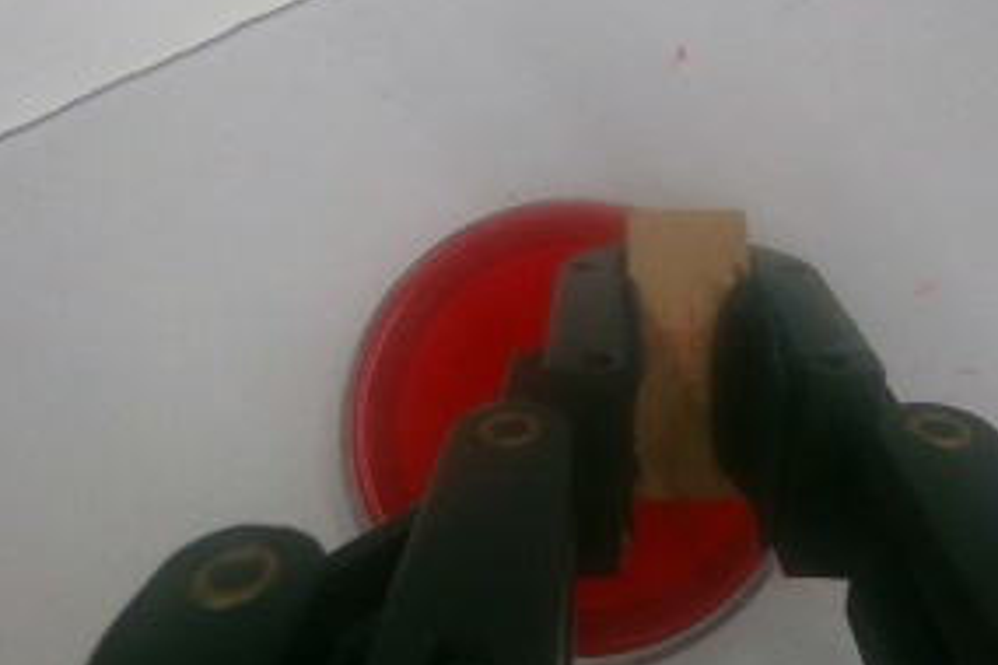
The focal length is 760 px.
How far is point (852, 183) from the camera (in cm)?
16.4
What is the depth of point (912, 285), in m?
0.158
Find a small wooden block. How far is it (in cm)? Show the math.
Location: (684, 246)
Edge pixels: (688, 211), (688, 498)
Apparent size = 498 - 211 = 287 px
Real size ≈ 3.6 cm
Depth = focal length * real size / apparent size = 760 * 3.6 / 287 = 9.5 cm
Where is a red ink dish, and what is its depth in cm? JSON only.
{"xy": [463, 316], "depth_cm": 13.3}
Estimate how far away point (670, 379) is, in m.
0.095
